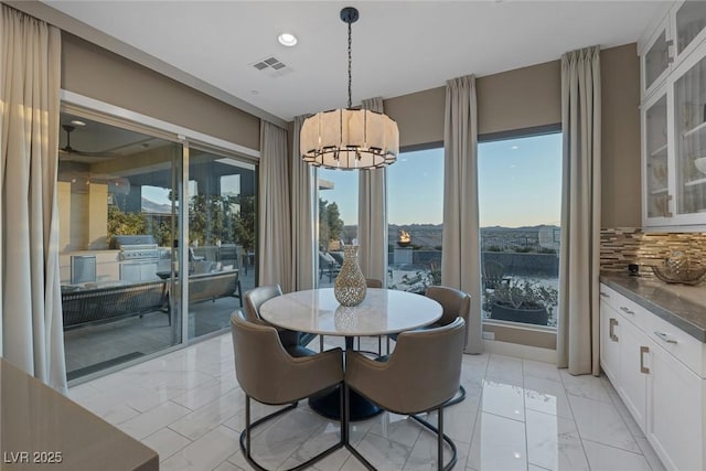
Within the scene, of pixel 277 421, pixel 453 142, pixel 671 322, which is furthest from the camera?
pixel 453 142

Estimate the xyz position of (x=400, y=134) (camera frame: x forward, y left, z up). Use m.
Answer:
(3.85, -0.59, 1.24)

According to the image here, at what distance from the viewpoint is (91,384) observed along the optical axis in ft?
8.87

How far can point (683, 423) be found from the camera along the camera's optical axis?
1.48m

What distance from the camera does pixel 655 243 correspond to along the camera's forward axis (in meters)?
2.72

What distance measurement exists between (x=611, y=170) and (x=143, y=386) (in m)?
4.55

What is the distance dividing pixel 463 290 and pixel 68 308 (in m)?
3.69

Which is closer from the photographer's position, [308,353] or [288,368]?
[288,368]

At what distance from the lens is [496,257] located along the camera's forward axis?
11.7 ft

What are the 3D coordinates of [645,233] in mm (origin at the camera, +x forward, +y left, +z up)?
(2752, -2554, 19)

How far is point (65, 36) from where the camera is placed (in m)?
2.58

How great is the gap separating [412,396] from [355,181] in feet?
10.5

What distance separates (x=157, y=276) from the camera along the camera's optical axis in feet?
11.0

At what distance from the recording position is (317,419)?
7.28 feet

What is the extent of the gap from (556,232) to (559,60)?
167 centimetres

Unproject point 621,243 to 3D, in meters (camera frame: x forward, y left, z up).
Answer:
(2.85, -2.42, -0.07)

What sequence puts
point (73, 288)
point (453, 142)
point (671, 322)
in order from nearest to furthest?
point (671, 322) < point (73, 288) < point (453, 142)

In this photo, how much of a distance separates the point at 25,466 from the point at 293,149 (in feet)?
14.8

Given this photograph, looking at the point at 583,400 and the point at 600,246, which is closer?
the point at 583,400

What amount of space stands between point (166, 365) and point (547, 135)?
4.51 m

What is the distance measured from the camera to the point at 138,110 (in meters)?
3.07

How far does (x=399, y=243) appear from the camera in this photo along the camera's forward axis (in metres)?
4.04

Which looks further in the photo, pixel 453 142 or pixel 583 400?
pixel 453 142
